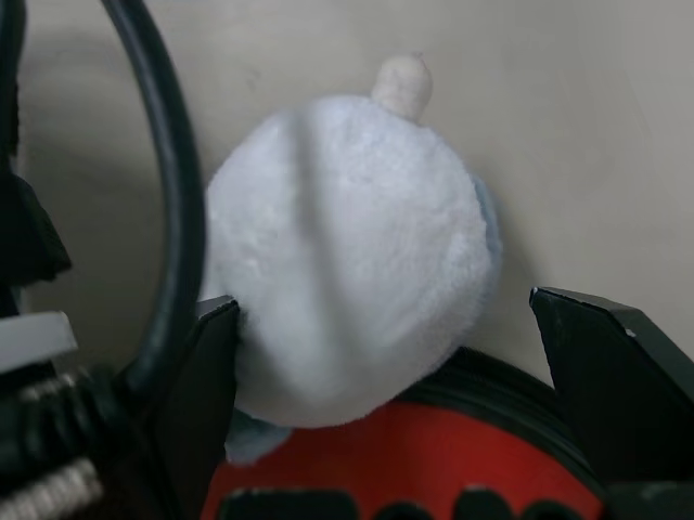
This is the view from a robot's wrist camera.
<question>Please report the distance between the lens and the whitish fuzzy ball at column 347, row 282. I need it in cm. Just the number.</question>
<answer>8.5</answer>
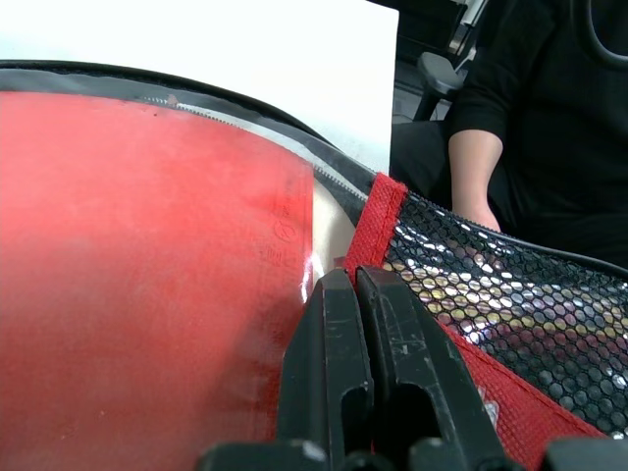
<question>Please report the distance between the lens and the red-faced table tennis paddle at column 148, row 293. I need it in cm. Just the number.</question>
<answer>9.7</answer>
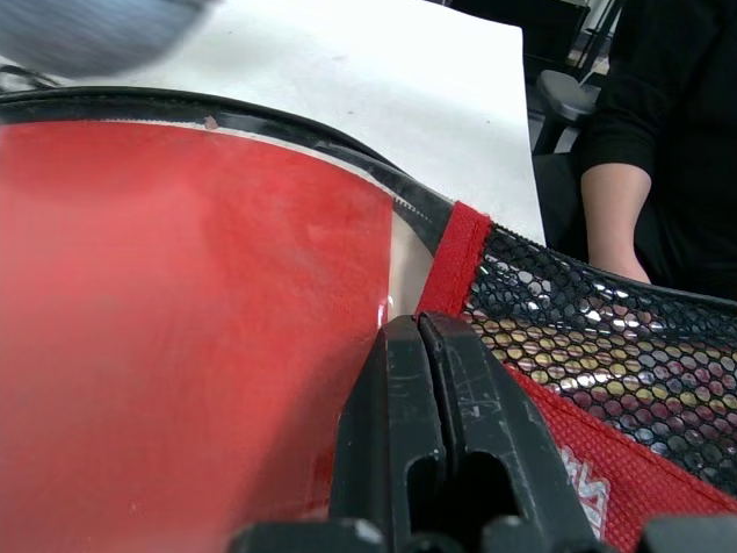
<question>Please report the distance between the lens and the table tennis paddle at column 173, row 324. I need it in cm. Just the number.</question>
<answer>10.1</answer>
